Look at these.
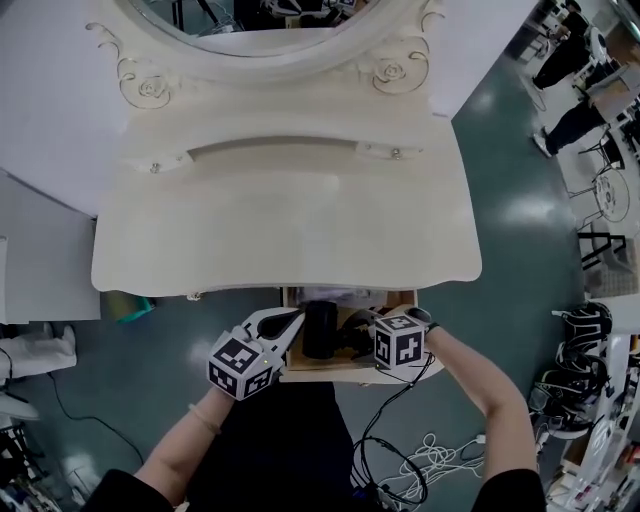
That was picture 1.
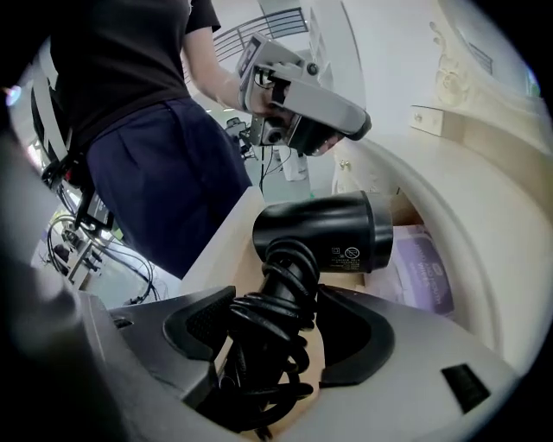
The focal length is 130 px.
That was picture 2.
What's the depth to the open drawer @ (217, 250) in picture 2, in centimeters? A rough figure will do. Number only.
13
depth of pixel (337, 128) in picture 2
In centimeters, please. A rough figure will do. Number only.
9
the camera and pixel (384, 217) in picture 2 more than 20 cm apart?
No.
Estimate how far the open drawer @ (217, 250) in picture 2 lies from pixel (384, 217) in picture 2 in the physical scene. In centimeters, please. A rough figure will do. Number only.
16
